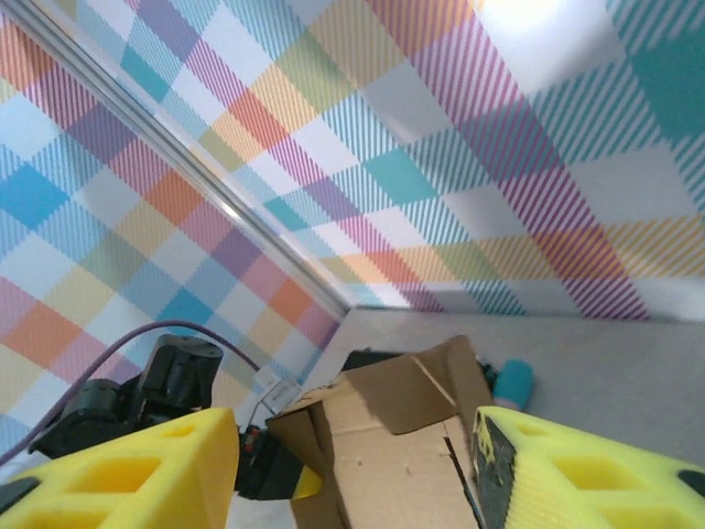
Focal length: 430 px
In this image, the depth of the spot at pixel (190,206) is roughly 36.1 in.
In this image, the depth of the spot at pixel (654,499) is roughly 2.3 in.
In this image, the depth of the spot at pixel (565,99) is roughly 15.1 in.
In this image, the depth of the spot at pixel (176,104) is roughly 30.3 in.
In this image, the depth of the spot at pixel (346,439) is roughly 15.1 in.
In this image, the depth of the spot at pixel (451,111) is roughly 18.2 in.
